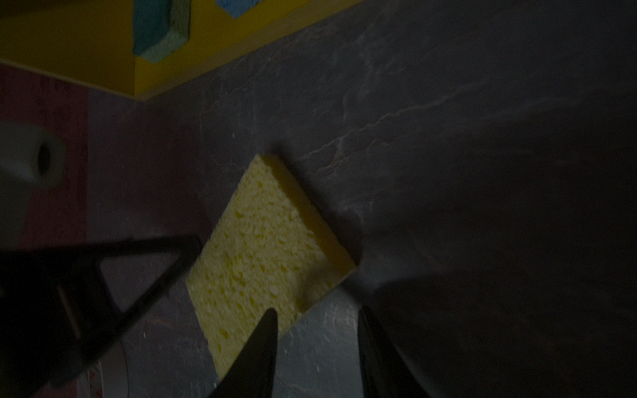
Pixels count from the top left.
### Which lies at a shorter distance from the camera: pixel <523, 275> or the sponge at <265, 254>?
pixel <523, 275>

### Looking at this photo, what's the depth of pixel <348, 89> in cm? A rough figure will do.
11

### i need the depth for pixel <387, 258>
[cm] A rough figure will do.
10

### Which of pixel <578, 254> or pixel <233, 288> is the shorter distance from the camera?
pixel <578, 254>

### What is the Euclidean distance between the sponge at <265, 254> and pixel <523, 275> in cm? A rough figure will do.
10

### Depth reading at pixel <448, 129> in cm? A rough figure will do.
8

